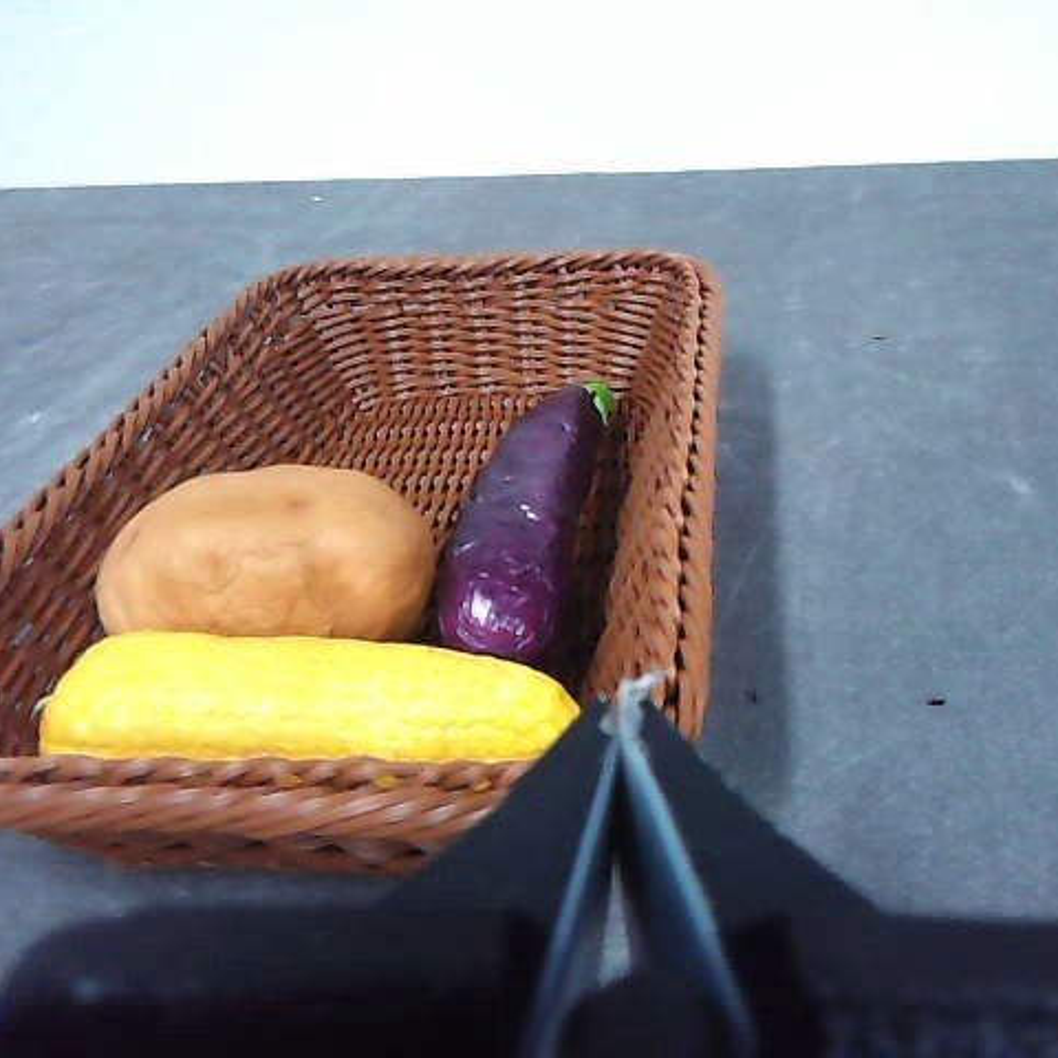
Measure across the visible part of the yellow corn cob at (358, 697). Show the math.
True size ≈ 12.2 cm
Edges: (49, 694), (572, 700)
Apparent size = sqrt((572 - 49)^2 + (700 - 694)^2) = 523 px
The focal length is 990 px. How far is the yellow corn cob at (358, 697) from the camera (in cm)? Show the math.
Depth = focal length * true size / apparent size = 990 * 12.2 / 523 = 23.1 cm
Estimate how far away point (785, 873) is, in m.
0.09
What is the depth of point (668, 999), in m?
0.09
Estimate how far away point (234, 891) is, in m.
0.25
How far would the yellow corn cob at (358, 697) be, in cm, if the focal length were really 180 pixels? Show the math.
Depth = focal length * true size / apparent size = 180 * 12.2 / 523 = 4.2 cm
